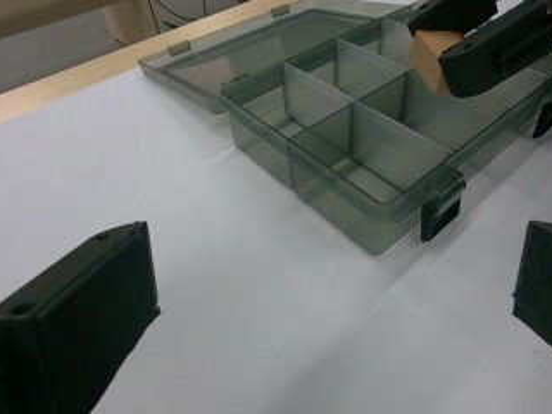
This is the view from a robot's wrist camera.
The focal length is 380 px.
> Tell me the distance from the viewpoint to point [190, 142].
about 26.5 centimeters
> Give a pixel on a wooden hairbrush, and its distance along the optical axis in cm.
no wooden hairbrush in this image
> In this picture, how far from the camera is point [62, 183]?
about 24.9 centimeters
